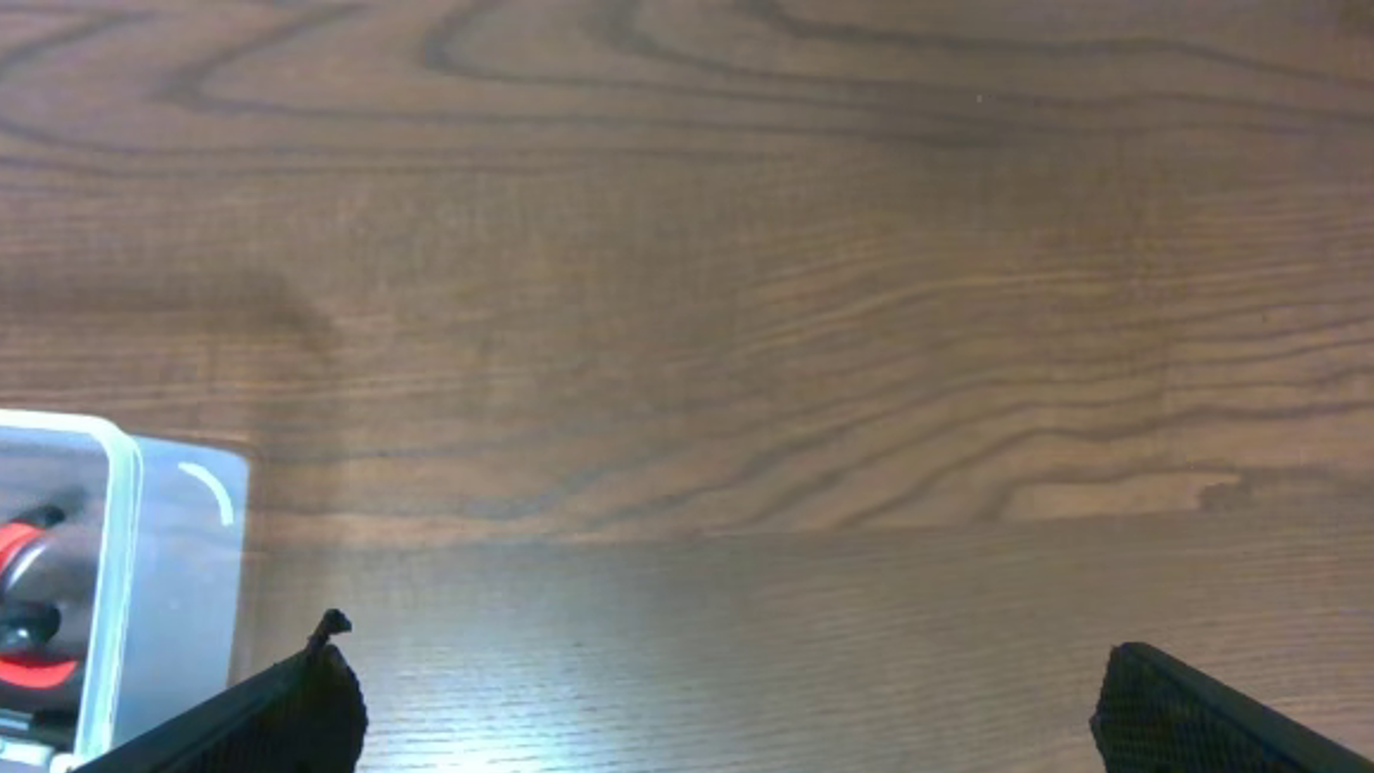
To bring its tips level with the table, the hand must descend 0.288 meters.
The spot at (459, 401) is 0.000 meters above the table.
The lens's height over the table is 0.385 meters.
